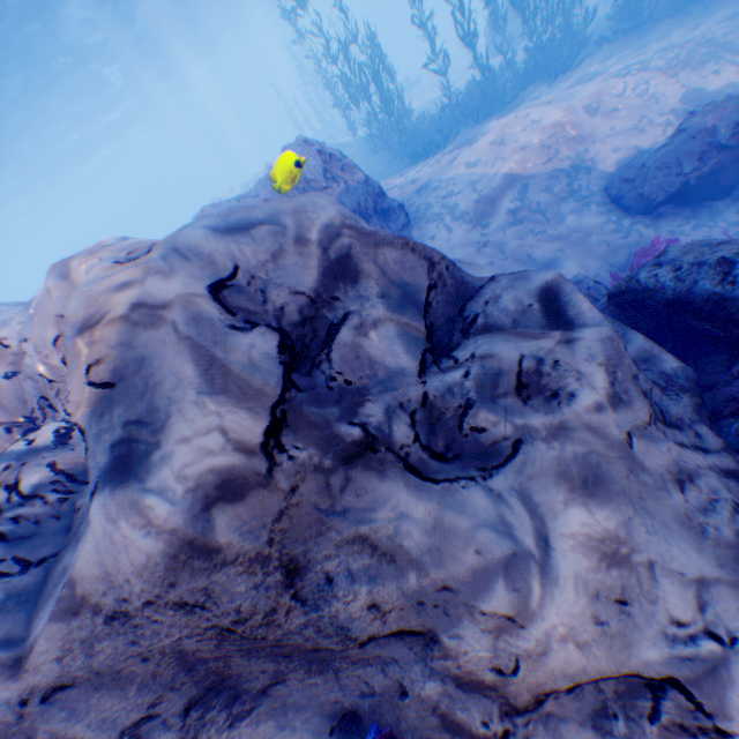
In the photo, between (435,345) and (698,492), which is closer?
(698,492)

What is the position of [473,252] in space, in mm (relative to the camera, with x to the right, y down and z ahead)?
(2261, -2536, 7996)

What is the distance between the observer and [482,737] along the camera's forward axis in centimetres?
204

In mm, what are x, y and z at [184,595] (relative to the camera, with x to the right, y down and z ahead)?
(-945, 1151, 1884)

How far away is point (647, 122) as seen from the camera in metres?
8.59

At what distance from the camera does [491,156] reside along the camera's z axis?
9.47m

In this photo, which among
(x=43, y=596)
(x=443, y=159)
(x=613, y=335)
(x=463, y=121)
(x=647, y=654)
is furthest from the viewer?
(x=463, y=121)

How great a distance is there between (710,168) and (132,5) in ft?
98.3

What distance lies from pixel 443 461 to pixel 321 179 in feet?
26.5

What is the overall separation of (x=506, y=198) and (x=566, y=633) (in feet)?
28.9

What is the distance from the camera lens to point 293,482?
6.68 ft

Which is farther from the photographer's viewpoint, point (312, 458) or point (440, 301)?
point (440, 301)

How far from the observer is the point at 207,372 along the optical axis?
221cm

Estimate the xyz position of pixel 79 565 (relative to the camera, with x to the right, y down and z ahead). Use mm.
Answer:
(-1563, 1053, 1988)

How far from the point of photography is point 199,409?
211 cm

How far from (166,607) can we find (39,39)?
2815 centimetres

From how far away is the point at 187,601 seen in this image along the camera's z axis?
1888 mm

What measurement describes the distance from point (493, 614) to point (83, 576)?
2219 millimetres

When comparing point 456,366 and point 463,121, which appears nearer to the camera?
point 456,366

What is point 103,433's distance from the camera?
212cm

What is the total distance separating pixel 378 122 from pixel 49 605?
750 inches

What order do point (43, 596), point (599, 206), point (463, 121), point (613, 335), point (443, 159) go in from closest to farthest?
point (43, 596) < point (613, 335) < point (599, 206) < point (443, 159) < point (463, 121)

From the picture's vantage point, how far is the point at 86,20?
1933 cm
